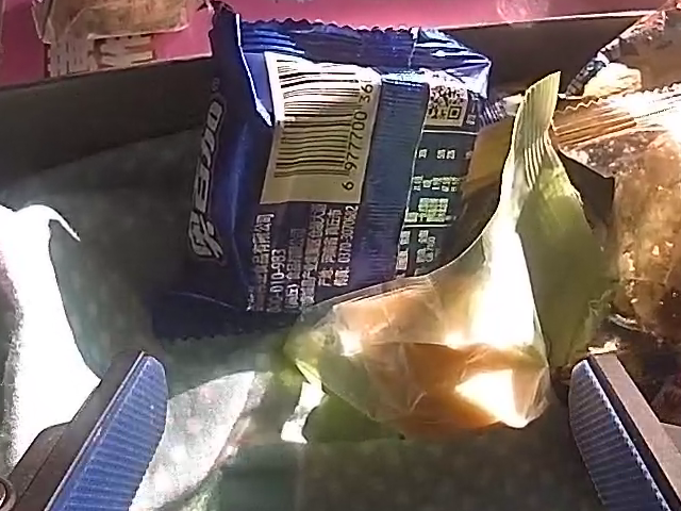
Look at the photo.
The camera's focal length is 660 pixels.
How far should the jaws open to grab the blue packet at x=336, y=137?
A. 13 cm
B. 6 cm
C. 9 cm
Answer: B
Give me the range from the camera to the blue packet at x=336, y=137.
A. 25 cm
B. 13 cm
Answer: B
